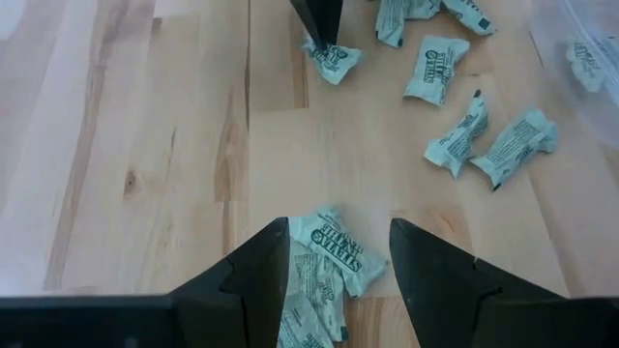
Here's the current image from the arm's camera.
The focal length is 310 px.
Along the gripper's own axes, the white packet seen at (x=319, y=231) is offset from the fingertips by 0.006 metres to the left, 0.036 metres down and 0.063 metres forward.
The gripper's remaining advance to be level with the rectangular packet seen at (x=443, y=51) is 0.141 metres.
The in-plane displacement between the gripper axis and the rectangular packet seen at (x=443, y=51) amounts to 0.082 metres to the right and 0.064 metres up.
